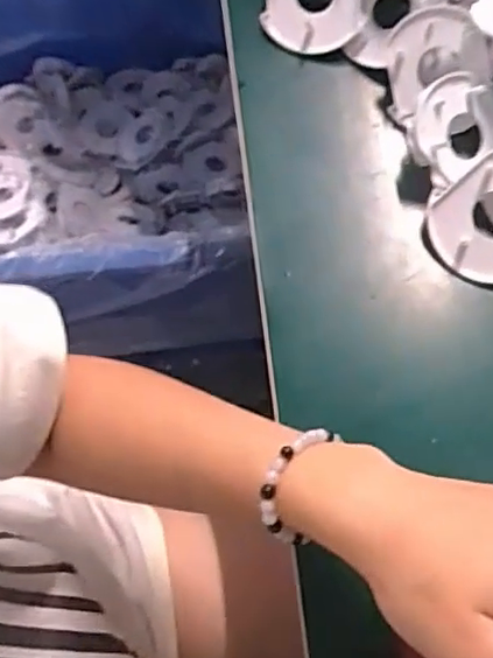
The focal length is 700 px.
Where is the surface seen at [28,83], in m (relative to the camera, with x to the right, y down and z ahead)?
(-0.270, -0.312, 0.939)

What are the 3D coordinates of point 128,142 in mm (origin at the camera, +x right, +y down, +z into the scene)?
(-135, -222, 863)

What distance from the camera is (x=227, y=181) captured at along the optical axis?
817mm

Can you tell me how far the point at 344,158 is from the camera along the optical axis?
40.0 centimetres

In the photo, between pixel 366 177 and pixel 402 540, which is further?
pixel 366 177

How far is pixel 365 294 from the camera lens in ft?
1.240

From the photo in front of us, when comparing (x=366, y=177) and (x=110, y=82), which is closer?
(x=366, y=177)

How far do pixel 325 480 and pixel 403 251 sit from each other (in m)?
0.167

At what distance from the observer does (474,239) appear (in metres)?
0.372

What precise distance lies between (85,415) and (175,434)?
1.72 inches

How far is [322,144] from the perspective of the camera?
40.8 centimetres

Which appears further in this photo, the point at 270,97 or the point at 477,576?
the point at 270,97

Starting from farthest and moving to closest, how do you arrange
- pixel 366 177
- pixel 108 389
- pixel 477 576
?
pixel 366 177 → pixel 108 389 → pixel 477 576

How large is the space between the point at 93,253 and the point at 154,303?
7.9 cm

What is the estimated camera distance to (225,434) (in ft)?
1.047

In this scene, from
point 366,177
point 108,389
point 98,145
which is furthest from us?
point 98,145

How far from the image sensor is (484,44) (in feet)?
1.276

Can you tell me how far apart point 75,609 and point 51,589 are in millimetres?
18

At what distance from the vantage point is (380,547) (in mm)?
244

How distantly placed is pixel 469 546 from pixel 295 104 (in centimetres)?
28.4

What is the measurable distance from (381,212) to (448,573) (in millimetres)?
221

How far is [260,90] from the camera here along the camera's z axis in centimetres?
42.6

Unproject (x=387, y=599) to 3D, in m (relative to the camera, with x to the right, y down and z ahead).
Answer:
(0.050, 0.095, 0.242)
